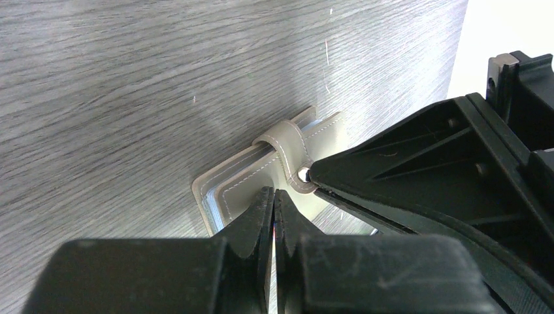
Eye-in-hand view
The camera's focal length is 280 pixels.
Input: From the camera's point of view, is the point at (399, 164) more than 300 millimetres away? Yes or no?
Output: no
Input: Where along the depth axis is the point at (19, 68), counting from the camera? Roughly is fine. Say it as you would aloud.
Output: eighty-one millimetres
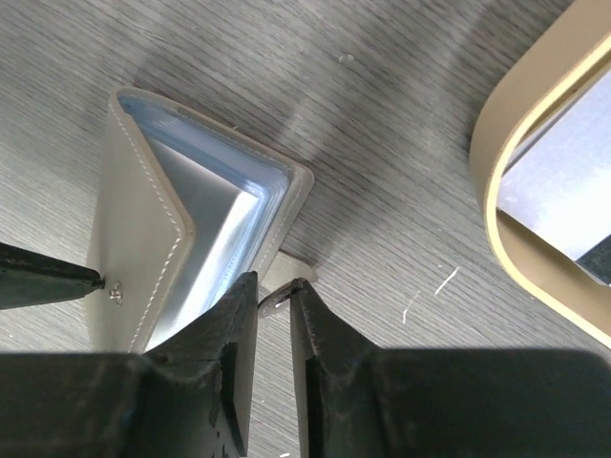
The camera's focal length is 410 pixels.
Input: From the camera's point of view, is the point at (381, 31) more than 300 millimetres away? Yes or no?
Output: no
Input: Where along the depth axis is the point at (28, 141), counting from the camera? Roughly is fine. Say it as you would aloud.
Output: one hundred seventy-three millimetres
